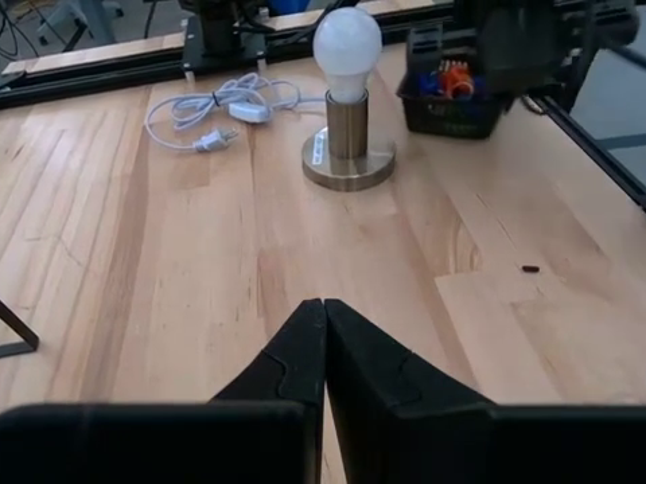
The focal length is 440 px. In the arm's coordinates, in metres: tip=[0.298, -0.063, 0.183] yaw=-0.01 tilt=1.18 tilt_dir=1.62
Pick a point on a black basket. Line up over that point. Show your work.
Black basket: at (440, 116)
Where the gripper would land: below the picture
Offset right in the picture ≈ 0.131 m
Offset up in the picture ≈ 0.360 m
Picture right, in the arm's axes = (cos(yaw), sin(yaw)) = (cos(-0.01), sin(-0.01)) = (1.000, -0.010)
Picture up, in the arm's axes = (-sin(yaw), cos(yaw)) = (0.010, 1.000)
Move = offset right × picture right + offset up × picture up = 0.131 × (1.000, -0.010) + 0.360 × (0.010, 1.000) = (0.135, 0.359) m
Goal = tip + move = (0.298, -0.063) + (0.135, 0.359) = (0.433, 0.296) m
Length of the move = √(0.135² + 0.359²) = 0.384 m
Lined up to begin with (within 0.02 m)? 0.384 ≥ 0.02, so no
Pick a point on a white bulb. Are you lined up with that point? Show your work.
White bulb: at (349, 39)
Where the gripper would land: below the picture
Offset right in the picture ≈ 0.037 m
Offset up in the picture ≈ 0.316 m
Picture right, in the arm's axes = (cos(yaw), sin(yaw)) = (cos(-0.01), sin(-0.01)) = (1.000, -0.010)
Picture up, in the arm's axes = (-sin(yaw), cos(yaw)) = (0.010, 1.000)
Move = offset right × picture right + offset up × picture up = 0.037 × (1.000, -0.010) + 0.316 × (0.010, 1.000) = (0.040, 0.316) m
Goal = tip + move = (0.298, -0.063) + (0.040, 0.316) = (0.338, 0.253) m
Length of the move = √(0.040² + 0.316²) = 0.319 m
Lined up (within 0.02 m)? 0.319 ≥ 0.02, so no
